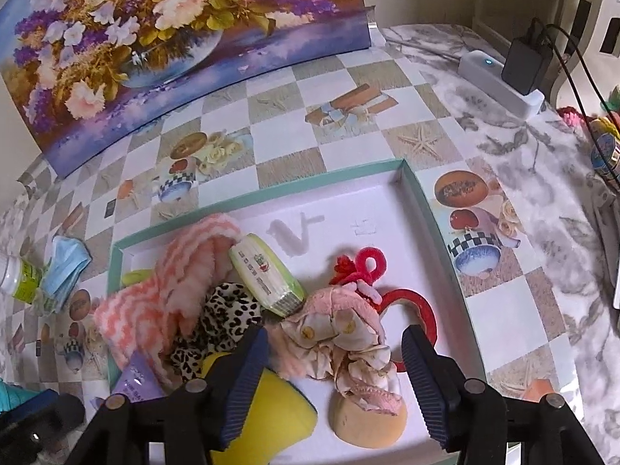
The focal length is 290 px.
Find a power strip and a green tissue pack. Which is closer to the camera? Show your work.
Power strip: pixel (506, 81), depth ≈ 25.6 cm
Green tissue pack: pixel (266, 274), depth ≈ 16.3 cm
Comparison: 16.3 < 25.6
Closer to the camera: green tissue pack
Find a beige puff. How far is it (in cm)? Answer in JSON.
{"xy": [369, 421], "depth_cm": 16.7}
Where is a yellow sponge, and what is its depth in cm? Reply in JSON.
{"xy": [261, 426], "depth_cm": 14.3}
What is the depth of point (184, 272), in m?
0.19
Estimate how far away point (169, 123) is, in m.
0.34
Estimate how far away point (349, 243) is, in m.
0.23
